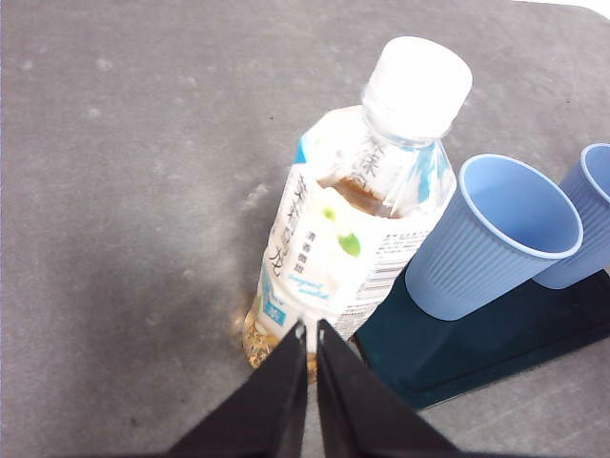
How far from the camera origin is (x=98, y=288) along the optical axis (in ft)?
0.932

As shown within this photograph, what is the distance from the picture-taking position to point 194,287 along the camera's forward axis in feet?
0.989

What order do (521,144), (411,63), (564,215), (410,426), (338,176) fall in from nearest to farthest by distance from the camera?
(410,426)
(411,63)
(338,176)
(564,215)
(521,144)

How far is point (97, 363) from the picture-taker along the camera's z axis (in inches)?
10.12

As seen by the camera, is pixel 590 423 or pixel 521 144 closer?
pixel 590 423

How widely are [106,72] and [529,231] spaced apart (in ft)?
1.283

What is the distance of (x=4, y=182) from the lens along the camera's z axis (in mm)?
313

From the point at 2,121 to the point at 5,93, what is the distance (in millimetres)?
35

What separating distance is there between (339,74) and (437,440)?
0.492 m

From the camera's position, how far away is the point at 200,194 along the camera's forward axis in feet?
1.155

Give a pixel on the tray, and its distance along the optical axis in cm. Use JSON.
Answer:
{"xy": [496, 334], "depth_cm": 33.7}

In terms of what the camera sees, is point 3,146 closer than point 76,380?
No

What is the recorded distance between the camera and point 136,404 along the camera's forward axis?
25.0 centimetres

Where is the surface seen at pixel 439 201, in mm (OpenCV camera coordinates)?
(46, -10, 156)

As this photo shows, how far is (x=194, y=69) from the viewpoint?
17.63 inches

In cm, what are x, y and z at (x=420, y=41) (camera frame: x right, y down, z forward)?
(3.5, -6.0, 13.9)

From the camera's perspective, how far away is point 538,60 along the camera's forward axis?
674mm

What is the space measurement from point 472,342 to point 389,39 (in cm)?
43.6
